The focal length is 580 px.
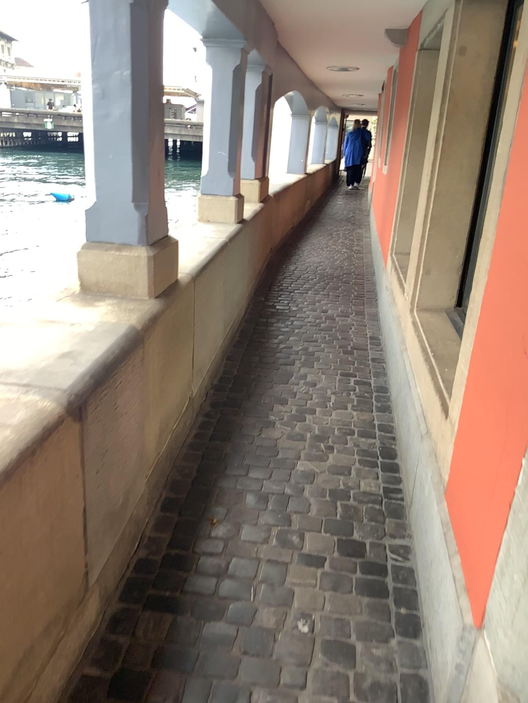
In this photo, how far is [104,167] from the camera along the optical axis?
200 centimetres

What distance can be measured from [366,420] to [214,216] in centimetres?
175

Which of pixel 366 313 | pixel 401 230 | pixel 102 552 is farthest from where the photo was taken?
pixel 366 313

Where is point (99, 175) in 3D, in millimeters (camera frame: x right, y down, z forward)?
(-563, -578, 2006)

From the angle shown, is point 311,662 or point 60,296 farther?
point 60,296

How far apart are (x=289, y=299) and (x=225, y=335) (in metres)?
1.11

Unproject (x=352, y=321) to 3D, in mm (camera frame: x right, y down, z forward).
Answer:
(650, -164, 4262)

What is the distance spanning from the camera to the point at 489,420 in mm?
1355

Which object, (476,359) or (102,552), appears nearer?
(476,359)

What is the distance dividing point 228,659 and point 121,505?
555 millimetres

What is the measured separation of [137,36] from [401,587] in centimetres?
191

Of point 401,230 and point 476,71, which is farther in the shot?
point 401,230

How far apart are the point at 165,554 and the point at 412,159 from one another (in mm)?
3137

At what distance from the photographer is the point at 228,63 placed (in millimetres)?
3650

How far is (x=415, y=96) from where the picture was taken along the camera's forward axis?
4.06 metres

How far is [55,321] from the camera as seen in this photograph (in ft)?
5.93

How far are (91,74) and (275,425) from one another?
5.48 ft

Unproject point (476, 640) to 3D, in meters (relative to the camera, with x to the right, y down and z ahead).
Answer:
(0.44, 0.61, 1.20)

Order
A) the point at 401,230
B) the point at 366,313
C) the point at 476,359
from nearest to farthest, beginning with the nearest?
the point at 476,359 < the point at 401,230 < the point at 366,313

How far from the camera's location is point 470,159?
8.50 feet

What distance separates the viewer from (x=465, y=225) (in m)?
2.59

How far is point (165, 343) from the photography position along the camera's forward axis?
225cm

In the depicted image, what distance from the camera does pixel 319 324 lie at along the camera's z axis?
4195 mm
